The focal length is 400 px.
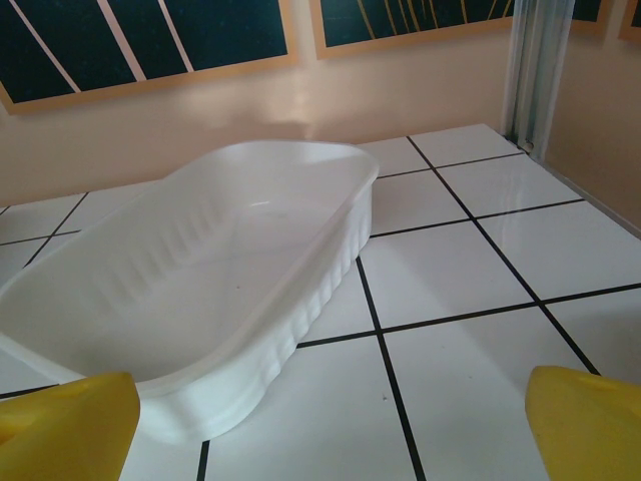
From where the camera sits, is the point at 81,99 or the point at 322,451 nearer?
the point at 322,451

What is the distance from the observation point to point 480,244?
29.6 cm

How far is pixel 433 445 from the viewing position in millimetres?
181

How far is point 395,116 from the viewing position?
48.1cm

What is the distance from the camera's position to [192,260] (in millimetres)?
327

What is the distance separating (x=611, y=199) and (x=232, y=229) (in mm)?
364

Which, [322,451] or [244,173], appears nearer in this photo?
[322,451]

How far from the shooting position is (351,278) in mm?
286

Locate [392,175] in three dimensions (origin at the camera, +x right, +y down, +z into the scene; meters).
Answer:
(0.074, -0.070, 0.405)

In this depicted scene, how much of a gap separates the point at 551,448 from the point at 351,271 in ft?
0.695

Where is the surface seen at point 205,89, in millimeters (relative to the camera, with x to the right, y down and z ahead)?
(-129, -175, 445)

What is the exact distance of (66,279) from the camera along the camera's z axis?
9.90 inches

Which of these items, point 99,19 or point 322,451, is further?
point 99,19

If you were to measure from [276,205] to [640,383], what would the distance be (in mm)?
299

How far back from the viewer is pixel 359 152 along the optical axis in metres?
0.309

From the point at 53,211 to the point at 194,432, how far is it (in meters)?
0.380

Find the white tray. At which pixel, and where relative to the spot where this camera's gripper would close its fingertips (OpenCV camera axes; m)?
[200,291], offset (-0.091, 0.000, 0.202)

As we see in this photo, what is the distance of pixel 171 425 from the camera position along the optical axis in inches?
7.19
